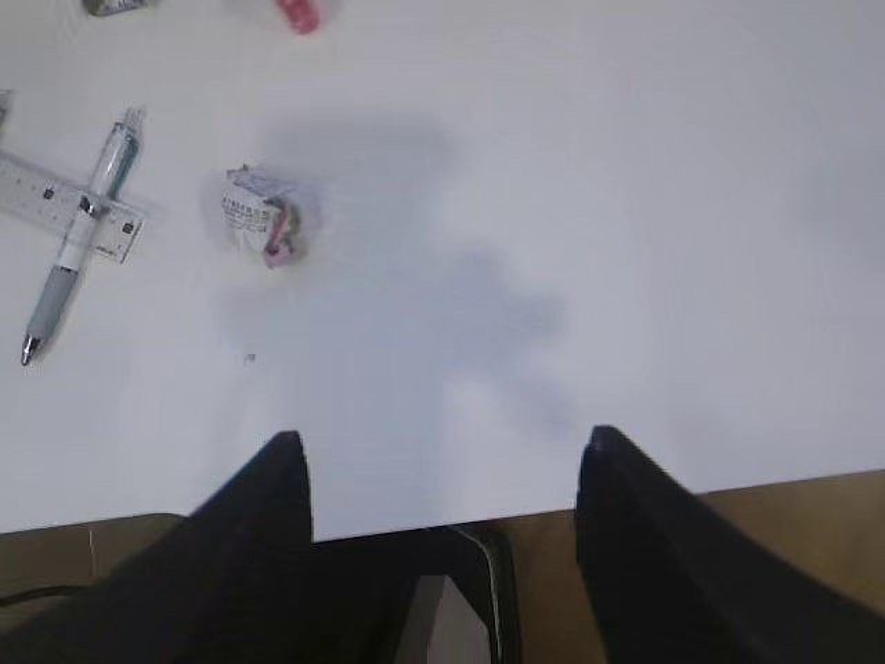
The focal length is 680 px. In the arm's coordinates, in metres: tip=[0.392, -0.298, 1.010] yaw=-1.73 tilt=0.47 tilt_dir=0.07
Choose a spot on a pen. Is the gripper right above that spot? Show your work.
Pen: pixel (120, 145)
Spot straight below the gripper: (481, 366)
Offset right in the picture ≈ -0.194 m
Offset up in the picture ≈ 0.120 m
Picture right, in the arm's axes = (cos(yaw), sin(yaw)) = (cos(-1.73), sin(-1.73)) = (-0.159, -0.987)
Picture up, in the arm's axes = (-sin(yaw), cos(yaw)) = (0.987, -0.159)
Move = offset right × picture right + offset up × picture up = -0.194 × (-0.159, -0.987) + 0.120 × (0.987, -0.159) = (0.149, 0.172) m
Goal = tip + move = (0.392, -0.298) + (0.149, 0.172) = (0.541, -0.126) m
Distance to move = √(0.149² + 0.172²) = 0.228 m
Lined up (within 0.02 m)? 0.228 ≥ 0.02, so no
